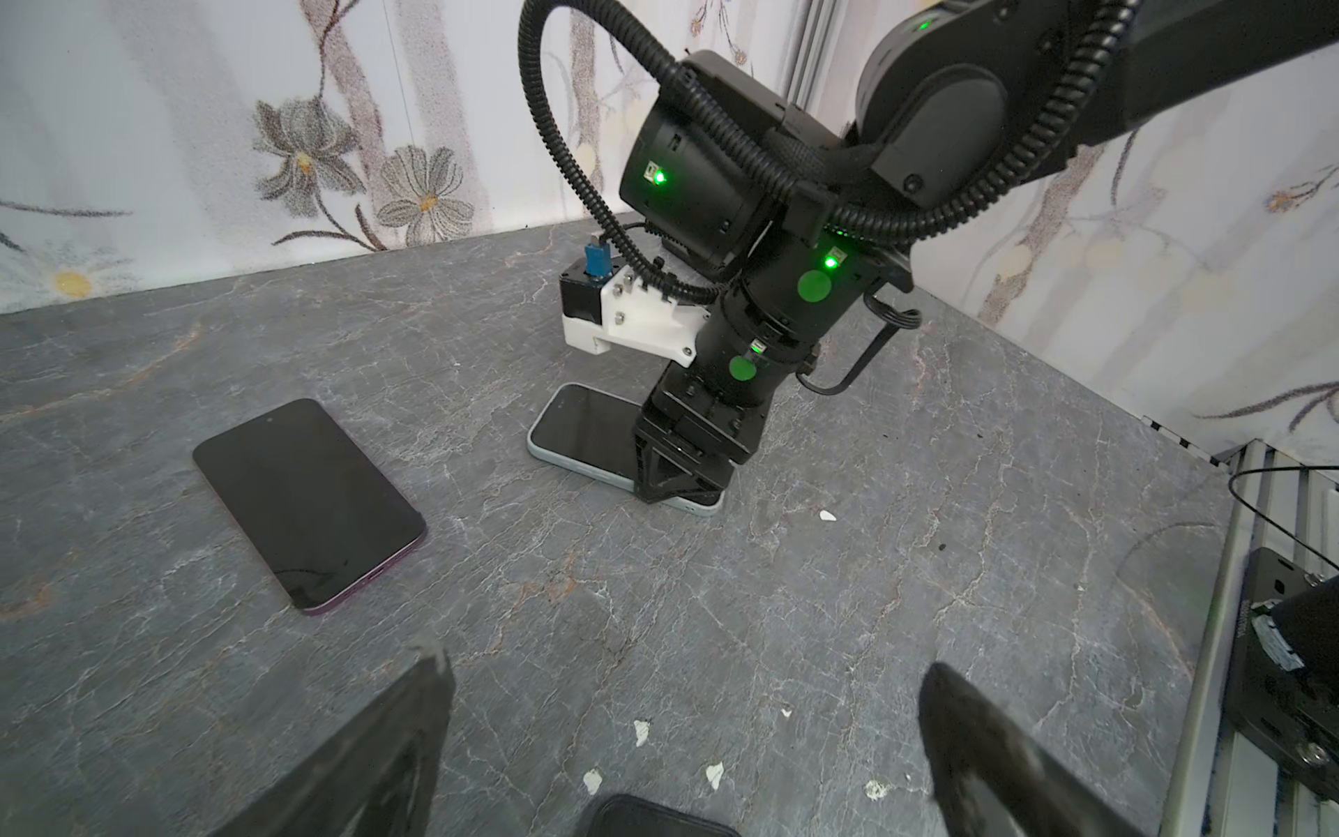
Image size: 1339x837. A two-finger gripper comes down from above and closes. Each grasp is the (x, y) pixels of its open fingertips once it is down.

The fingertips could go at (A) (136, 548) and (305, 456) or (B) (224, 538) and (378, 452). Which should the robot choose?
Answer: B

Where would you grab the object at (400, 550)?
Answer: [[224, 545], [386, 455]]

